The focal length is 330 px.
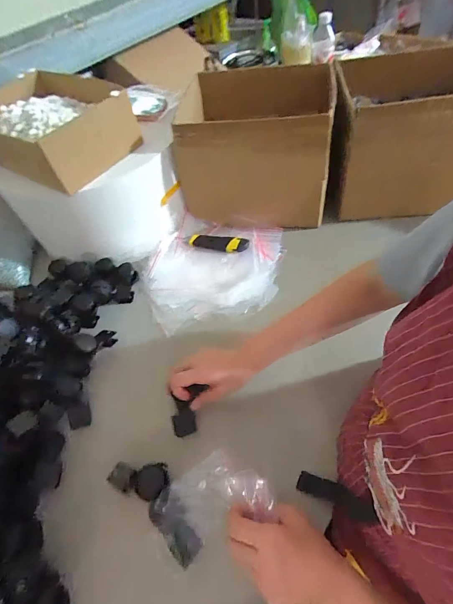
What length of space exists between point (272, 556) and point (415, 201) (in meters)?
0.707

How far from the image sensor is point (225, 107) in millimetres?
739

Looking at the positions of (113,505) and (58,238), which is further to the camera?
(58,238)

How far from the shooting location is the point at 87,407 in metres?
0.551

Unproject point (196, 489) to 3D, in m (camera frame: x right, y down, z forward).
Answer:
(-0.039, 0.249, 0.426)

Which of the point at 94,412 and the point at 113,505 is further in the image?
the point at 94,412

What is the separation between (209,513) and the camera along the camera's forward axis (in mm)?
405

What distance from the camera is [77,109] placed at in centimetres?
68.7

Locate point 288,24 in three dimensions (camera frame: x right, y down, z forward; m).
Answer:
(0.248, -1.100, 1.313)

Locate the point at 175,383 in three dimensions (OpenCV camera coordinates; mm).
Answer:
(-78, 126, 503)

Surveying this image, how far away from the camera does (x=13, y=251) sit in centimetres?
78.1

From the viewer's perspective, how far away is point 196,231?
80.0 cm

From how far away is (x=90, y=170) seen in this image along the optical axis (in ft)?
2.104

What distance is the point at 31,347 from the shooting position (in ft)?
1.864

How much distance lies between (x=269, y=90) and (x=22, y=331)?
2.366 ft

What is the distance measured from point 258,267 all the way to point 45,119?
49.4 cm

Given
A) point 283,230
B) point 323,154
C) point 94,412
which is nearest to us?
point 94,412

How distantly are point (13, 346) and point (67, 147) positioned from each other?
361 millimetres

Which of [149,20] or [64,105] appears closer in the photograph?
[64,105]

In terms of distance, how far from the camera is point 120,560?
0.421 m

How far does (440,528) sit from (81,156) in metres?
0.716

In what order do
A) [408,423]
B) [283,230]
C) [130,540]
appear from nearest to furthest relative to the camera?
1. [408,423]
2. [130,540]
3. [283,230]

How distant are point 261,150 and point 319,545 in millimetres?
643
